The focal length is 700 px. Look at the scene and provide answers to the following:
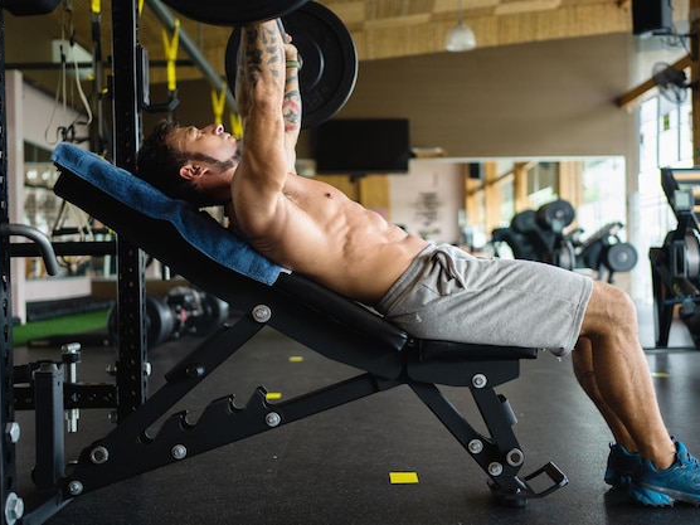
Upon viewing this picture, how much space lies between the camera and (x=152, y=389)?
3107mm

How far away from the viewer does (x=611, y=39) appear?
28.5ft

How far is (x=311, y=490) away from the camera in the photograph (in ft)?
5.81

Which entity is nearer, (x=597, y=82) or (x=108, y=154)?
(x=108, y=154)

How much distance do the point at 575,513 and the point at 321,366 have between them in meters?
2.24

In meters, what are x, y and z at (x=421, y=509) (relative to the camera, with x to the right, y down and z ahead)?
(0.17, 0.58, 1.63)

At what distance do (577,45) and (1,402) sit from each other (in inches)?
341

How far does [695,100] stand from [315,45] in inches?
215

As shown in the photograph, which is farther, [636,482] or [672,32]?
[672,32]

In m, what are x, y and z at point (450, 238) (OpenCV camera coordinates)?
(2.29, -0.55, 15.91)

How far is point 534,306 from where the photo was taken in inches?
60.4

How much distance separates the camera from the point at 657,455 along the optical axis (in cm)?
160

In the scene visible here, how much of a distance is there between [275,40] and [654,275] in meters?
3.73

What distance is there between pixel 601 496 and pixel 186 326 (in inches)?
138

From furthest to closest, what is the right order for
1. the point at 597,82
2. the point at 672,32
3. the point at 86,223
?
1. the point at 597,82
2. the point at 672,32
3. the point at 86,223

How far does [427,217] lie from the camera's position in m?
15.9

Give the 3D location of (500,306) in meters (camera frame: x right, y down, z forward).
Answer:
(0.33, 0.10, 1.53)

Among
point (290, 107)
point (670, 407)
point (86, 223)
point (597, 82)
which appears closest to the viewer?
point (290, 107)

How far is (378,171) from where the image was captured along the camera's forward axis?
8.84 metres

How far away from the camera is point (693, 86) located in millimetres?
6223

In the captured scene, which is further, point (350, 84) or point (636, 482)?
point (350, 84)

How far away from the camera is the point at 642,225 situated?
27.4 ft

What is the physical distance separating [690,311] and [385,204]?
11465 mm
